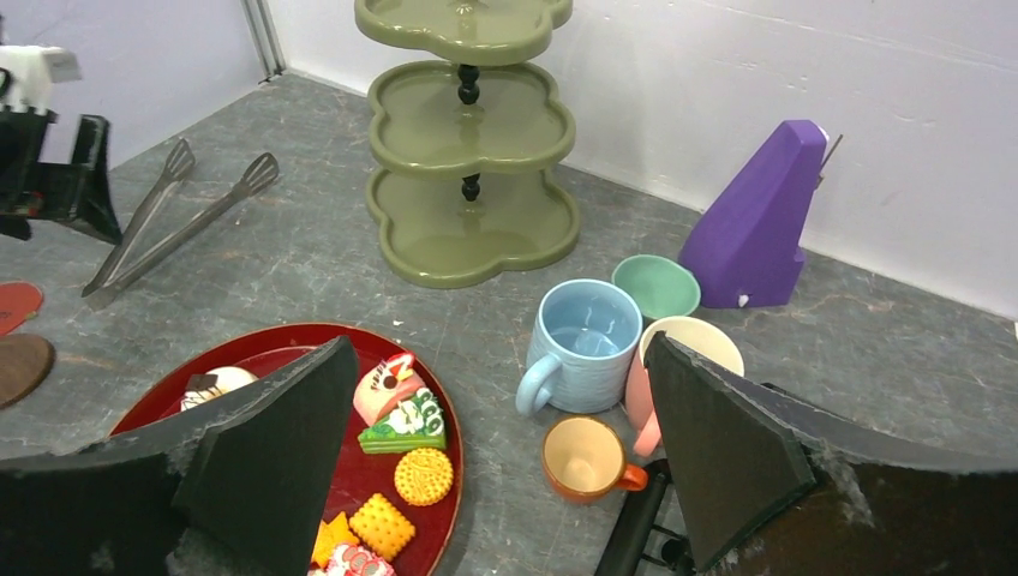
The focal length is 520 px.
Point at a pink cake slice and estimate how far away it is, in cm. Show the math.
Location: (390, 383)
Opposite edges: (374, 368), (399, 402)
Span in the image = sqrt((399 - 374)^2 + (402 - 368)^2) = 42 px
Real span ≈ 3.6 cm
Distance from the camera = focal length * real span / span in the image = 520 * 3.6 / 42 = 44.6 cm
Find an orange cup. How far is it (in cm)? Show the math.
Location: (588, 468)
Opposite edges: (556, 425), (608, 491)
Span in the image = sqrt((608 - 556)^2 + (491 - 425)^2) = 84 px
Real span ≈ 6.3 cm
Distance from the camera = focal length * real span / span in the image = 520 * 6.3 / 84 = 39.0 cm
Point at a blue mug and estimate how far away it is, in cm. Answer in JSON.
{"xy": [588, 324], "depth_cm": 50.6}
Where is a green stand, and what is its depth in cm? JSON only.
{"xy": [475, 215], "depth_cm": 65.1}
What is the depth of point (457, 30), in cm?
43.9
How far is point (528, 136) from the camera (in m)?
0.536
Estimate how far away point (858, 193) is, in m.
0.598
